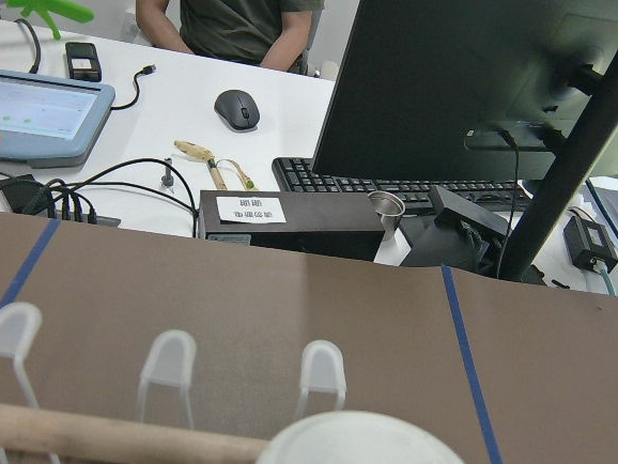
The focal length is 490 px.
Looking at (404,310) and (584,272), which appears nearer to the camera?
(404,310)

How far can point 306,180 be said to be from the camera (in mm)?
768

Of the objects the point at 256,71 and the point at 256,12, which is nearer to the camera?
the point at 256,71

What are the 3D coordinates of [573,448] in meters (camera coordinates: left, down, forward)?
(-0.217, 0.177, 0.402)

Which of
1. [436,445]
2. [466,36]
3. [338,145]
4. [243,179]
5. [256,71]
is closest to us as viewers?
[436,445]

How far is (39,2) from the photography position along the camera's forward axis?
0.912 metres

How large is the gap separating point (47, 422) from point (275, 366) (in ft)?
0.806

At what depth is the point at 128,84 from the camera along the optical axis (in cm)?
91.1

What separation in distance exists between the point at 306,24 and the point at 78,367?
3.997ft

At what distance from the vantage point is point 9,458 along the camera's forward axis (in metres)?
0.308

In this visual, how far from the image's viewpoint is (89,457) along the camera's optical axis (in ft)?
0.564

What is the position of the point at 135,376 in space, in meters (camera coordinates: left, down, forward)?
(0.131, 0.109, 0.372)

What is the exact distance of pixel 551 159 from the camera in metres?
0.658

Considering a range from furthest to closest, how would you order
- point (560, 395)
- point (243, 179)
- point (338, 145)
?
1. point (243, 179)
2. point (338, 145)
3. point (560, 395)

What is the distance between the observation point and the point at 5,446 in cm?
16.8

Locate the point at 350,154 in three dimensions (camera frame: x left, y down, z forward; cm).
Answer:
(-4.7, -8.8, 56.1)

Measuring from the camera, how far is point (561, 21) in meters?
0.496

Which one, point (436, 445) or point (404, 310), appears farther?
point (404, 310)

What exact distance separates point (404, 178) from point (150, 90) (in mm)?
550

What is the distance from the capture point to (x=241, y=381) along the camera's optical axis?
387 mm

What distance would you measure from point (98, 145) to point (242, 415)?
0.543 meters

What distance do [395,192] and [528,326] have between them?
1.118 ft

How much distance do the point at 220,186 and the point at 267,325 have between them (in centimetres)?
35.1
